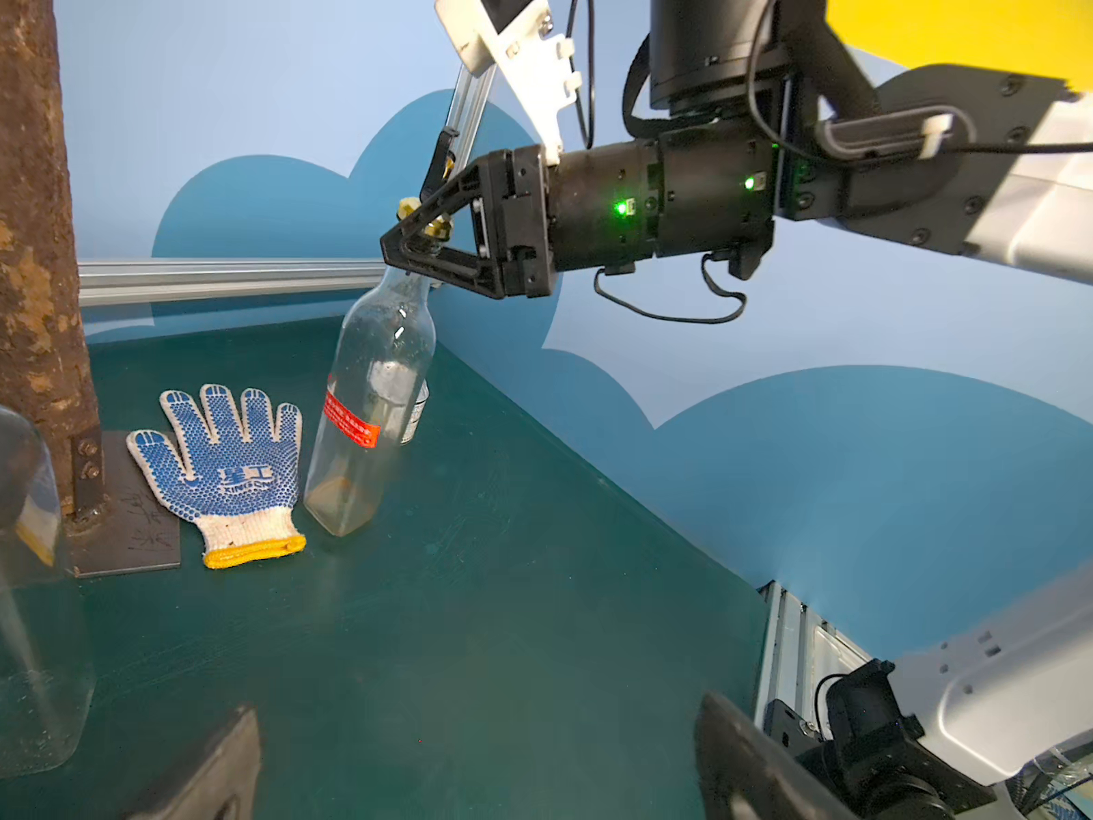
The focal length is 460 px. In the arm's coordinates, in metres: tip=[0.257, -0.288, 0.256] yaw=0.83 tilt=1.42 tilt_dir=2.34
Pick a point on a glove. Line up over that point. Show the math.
Glove: pixel (230, 488)
Going straight down, the gripper lands: below the picture
Offset right in the picture ≈ -0.135 m
Offset up in the picture ≈ 0.244 m
Picture right, in the arm's axes = (cos(yaw), sin(yaw)) = (cos(0.83), sin(0.83)) = (0.675, 0.738)
Picture up, in the arm's axes = (-sin(yaw), cos(yaw)) = (-0.738, 0.675)
Move = offset right × picture right + offset up × picture up = -0.135 × (0.675, 0.738) + 0.244 × (-0.738, 0.675) = (-0.271, 0.065) m
Goal = tip + move = (0.257, -0.288) + (-0.271, 0.065) = (-0.014, -0.223) m
Distance to move = √((-0.271)² + 0.065²) = 0.279 m
Already lined up (within 0.02 m)? 0.279 ≥ 0.02, so no
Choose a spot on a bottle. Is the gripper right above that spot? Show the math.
Bottle: pixel (385, 343)
Going straight down, the gripper lands: below the picture
Offset right in the picture ≈ -0.046 m
Offset up in the picture ≈ 0.248 m
Picture right, in the arm's axes = (cos(yaw), sin(yaw)) = (cos(0.83), sin(0.83)) = (0.675, 0.738)
Picture up, in the arm's axes = (-sin(yaw), cos(yaw)) = (-0.738, 0.675)
Move = offset right × picture right + offset up × picture up = -0.046 × (0.675, 0.738) + 0.248 × (-0.738, 0.675) = (-0.214, 0.133) m
Goal = tip + move = (0.257, -0.288) + (-0.214, 0.133) = (0.043, -0.155) m
Distance to move = √((-0.214)² + 0.133²) = 0.252 m
Lined up (within 0.02 m)? 0.252 ≥ 0.02, so no
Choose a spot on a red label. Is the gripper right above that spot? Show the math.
Red label: pixel (358, 431)
Going straight down, the gripper lands: below the picture
Offset right in the picture ≈ -0.047 m
Offset up in the picture ≈ 0.239 m
Picture right, in the arm's axes = (cos(yaw), sin(yaw)) = (cos(0.83), sin(0.83)) = (0.675, 0.738)
Picture up, in the arm's axes = (-sin(yaw), cos(yaw)) = (-0.738, 0.675)
Move = offset right × picture right + offset up × picture up = -0.047 × (0.675, 0.738) + 0.239 × (-0.738, 0.675) = (-0.208, 0.127) m
Goal = tip + move = (0.257, -0.288) + (-0.208, 0.127) = (0.049, -0.161) m
Distance to move = √((-0.208)² + 0.127²) = 0.244 m
Lined up (within 0.02 m)? 0.244 ≥ 0.02, so no
